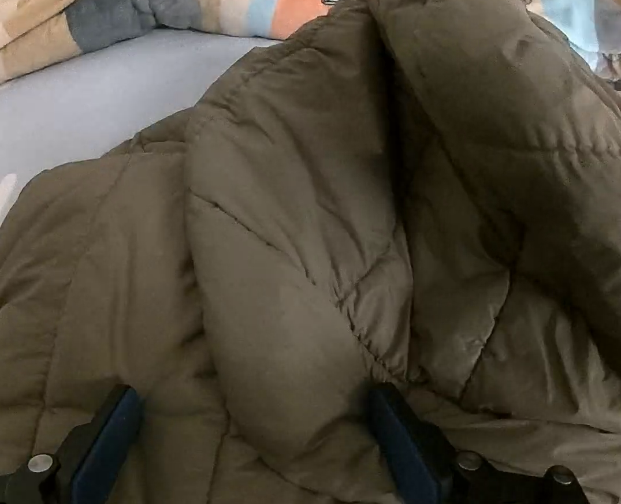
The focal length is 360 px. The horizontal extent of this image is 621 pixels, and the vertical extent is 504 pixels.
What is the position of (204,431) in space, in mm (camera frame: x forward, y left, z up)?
(83, 27, -48)

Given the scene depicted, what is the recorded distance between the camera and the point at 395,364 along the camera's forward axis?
0.112m

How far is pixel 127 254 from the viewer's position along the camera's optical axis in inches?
4.41

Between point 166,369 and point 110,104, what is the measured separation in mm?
312

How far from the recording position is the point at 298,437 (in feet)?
0.270

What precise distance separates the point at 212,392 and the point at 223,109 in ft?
0.308

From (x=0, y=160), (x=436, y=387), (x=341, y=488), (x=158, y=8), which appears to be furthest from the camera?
(x=158, y=8)

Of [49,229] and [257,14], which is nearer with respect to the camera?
[49,229]

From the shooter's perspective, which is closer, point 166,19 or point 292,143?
point 292,143

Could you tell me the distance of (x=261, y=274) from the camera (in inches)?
3.87

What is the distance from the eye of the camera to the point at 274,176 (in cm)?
11.2

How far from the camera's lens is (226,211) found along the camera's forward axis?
0.106 meters

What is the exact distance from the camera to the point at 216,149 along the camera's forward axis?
112 mm

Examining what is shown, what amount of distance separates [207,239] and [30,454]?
0.091 metres

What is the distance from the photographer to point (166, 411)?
0.087 m

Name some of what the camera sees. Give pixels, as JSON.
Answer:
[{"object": "puffy olive quilted jacket", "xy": [315, 254]}]

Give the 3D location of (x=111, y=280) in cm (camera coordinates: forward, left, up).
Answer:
(10.5, 6.6, -0.8)

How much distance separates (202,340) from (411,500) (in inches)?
2.84
